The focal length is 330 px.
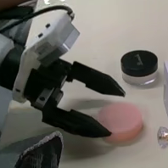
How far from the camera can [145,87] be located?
0.452 meters

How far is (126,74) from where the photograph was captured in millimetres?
459

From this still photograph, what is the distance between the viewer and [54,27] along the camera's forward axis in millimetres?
335

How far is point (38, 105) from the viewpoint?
1.188 ft

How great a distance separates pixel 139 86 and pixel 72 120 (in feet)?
0.434

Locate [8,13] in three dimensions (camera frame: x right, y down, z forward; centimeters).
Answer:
(-19.4, -18.1, 94.3)

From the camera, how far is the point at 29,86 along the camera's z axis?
373 mm

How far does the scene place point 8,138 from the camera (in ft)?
1.332

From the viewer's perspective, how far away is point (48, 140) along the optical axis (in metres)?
0.095

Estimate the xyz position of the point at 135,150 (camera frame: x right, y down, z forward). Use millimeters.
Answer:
(57, 74, 362)

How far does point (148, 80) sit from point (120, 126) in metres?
0.108

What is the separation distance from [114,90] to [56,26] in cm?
12.0

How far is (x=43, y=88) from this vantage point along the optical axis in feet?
1.216

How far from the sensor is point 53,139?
0.100 metres

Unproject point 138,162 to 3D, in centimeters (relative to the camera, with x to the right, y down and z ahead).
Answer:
(5.8, 8.4, 34.8)

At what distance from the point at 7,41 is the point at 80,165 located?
0.522 feet
